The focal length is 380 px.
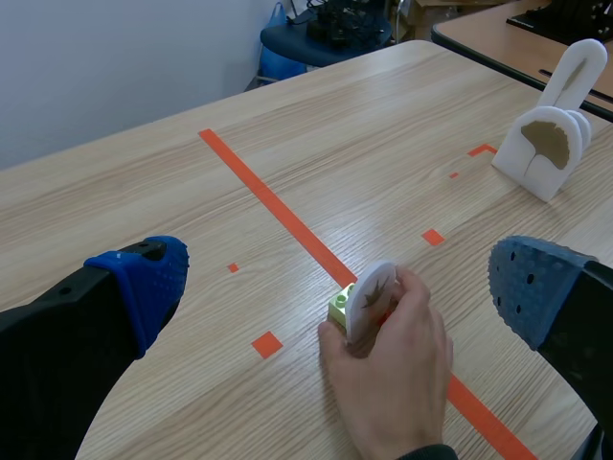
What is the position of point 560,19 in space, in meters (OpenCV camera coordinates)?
(0.569, -0.494, 0.845)

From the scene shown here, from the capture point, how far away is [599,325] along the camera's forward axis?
0.079 metres

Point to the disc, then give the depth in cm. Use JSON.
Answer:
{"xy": [369, 299], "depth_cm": 29.9}

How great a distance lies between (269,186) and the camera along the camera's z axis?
458 millimetres

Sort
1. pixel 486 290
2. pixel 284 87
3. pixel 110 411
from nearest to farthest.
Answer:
1. pixel 110 411
2. pixel 486 290
3. pixel 284 87

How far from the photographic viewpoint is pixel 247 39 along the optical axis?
1.700m

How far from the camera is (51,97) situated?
82.7cm

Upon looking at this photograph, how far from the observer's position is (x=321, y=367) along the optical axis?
313 mm

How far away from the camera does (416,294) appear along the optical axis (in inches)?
11.52

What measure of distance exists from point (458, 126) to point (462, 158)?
0.266 ft

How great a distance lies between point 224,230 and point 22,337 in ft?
1.147

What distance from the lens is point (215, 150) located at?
0.500 metres

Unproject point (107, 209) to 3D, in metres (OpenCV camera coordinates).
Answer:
(-0.228, -0.032, 0.423)

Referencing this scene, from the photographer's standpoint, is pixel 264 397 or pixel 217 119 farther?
pixel 217 119

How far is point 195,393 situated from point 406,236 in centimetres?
26.1

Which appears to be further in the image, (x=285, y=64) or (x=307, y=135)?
(x=285, y=64)

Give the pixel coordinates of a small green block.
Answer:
(339,309)

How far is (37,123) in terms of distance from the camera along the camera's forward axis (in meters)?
0.808
